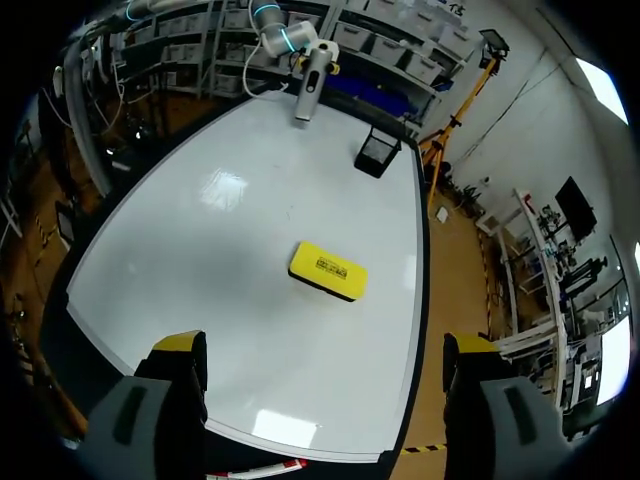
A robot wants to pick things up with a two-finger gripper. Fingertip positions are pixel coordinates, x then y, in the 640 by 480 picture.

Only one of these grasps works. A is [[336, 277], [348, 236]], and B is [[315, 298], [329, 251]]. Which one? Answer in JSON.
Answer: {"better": "B", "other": "finger_hits_object"}

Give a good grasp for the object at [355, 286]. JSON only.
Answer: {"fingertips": [[319, 303], [335, 252]]}

